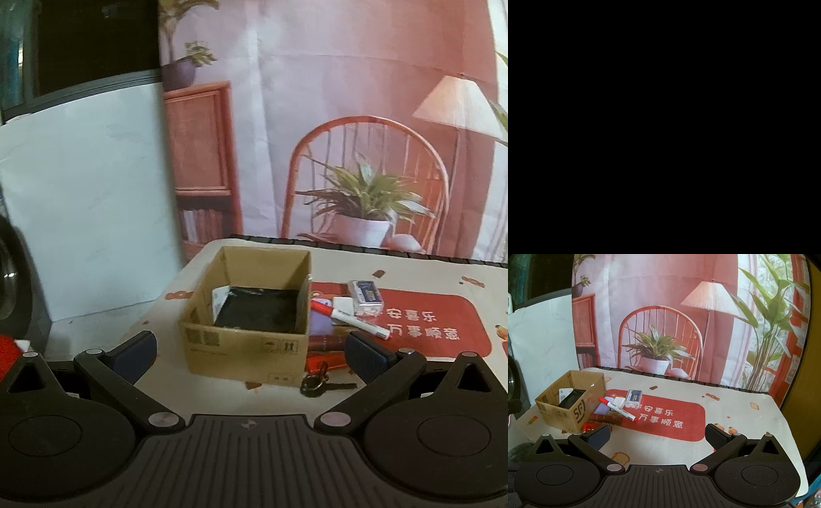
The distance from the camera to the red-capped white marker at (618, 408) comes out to 437 millimeters.
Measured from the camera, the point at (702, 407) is 504 millimeters away.
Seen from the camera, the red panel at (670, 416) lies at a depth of 457 millimeters.
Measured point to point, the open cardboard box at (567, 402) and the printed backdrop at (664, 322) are 503 millimeters apart.
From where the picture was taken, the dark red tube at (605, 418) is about 404 millimeters away.
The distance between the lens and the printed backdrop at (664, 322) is 581 millimeters.
